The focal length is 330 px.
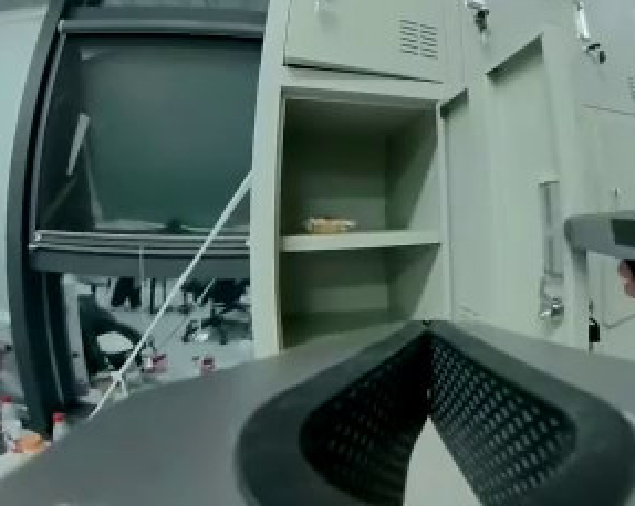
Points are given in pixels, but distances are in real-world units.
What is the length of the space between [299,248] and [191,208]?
0.910m

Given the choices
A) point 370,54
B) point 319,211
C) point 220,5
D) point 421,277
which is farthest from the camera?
point 220,5

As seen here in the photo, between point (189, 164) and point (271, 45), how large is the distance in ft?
3.011

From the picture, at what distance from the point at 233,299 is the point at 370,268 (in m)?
0.737

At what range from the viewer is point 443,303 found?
0.538 meters

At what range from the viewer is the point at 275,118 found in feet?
1.467

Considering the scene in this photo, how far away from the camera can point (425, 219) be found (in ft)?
1.968

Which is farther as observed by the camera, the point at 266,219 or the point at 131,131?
the point at 131,131

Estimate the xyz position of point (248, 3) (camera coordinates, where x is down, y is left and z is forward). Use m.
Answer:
(-1.023, 0.366, 1.224)

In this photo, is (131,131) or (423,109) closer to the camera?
(423,109)

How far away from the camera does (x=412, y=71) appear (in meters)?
0.446

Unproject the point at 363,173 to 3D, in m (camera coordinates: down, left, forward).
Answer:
(-0.208, -0.116, 0.867)

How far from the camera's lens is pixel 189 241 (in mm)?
1154

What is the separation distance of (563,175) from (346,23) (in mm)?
392

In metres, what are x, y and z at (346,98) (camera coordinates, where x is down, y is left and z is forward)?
(-0.231, -0.034, 0.472)

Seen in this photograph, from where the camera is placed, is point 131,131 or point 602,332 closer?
point 602,332

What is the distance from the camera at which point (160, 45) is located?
45.98 inches

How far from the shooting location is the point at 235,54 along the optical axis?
1.173 meters

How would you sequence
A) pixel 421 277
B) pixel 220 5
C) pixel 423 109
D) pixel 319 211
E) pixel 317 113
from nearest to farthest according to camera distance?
pixel 423 109
pixel 317 113
pixel 421 277
pixel 319 211
pixel 220 5

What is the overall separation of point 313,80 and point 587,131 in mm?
533

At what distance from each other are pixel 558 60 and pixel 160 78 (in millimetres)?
1382

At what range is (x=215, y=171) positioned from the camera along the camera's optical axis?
1.258m

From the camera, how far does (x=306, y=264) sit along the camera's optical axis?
34.53 inches
